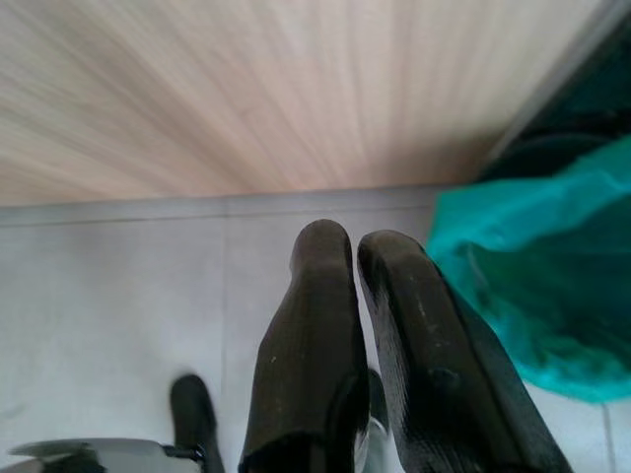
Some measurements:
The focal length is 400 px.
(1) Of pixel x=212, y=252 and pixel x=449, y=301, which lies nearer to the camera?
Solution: pixel x=449, y=301
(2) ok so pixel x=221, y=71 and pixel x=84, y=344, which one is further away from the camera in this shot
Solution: pixel x=84, y=344
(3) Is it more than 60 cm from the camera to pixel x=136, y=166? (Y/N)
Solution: N
